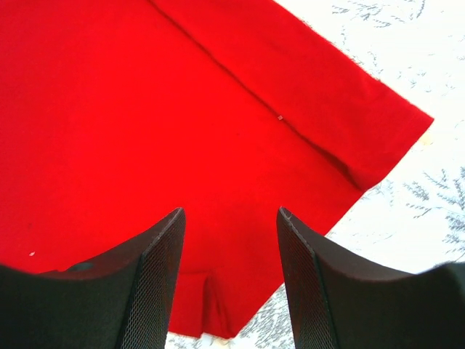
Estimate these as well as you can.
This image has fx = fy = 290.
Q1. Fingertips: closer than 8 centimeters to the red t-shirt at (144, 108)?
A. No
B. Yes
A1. A

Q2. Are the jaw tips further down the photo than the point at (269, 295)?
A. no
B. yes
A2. A

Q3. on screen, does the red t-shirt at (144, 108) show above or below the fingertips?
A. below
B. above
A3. B

